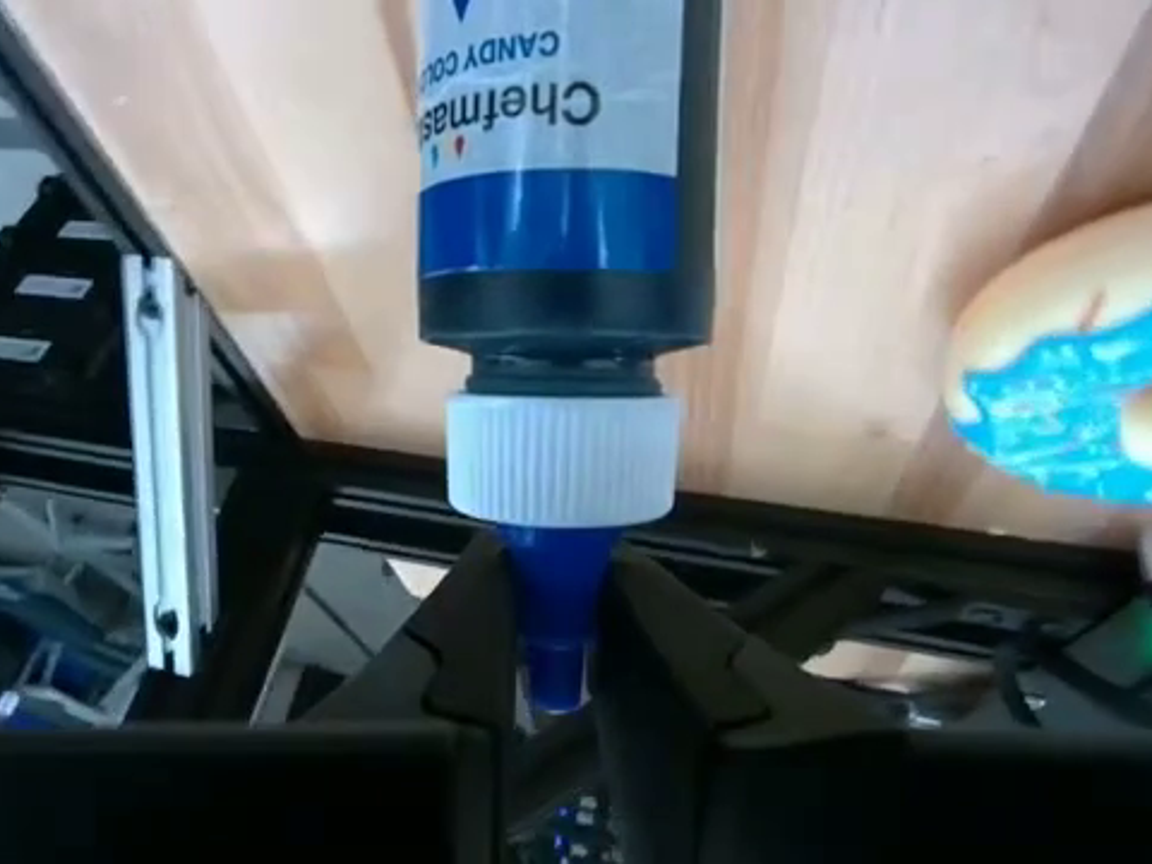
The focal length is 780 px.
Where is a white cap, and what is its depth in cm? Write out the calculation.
Position in the image: (560, 464)
Opposite edges: (446, 460), (674, 462)
Apparent size = √((674 − 446)² + (462 − 460)²) = 228 px
Real size ≈ 2.7 cm
Depth = focal length × real size ÷ apparent size = 780 × 2.7 ÷ 228 = 9.2 cm
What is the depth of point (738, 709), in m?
0.061
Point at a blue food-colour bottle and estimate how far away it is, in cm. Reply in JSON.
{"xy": [565, 123], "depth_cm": 7.9}
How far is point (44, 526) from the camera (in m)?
3.489
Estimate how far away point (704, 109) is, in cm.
8.4
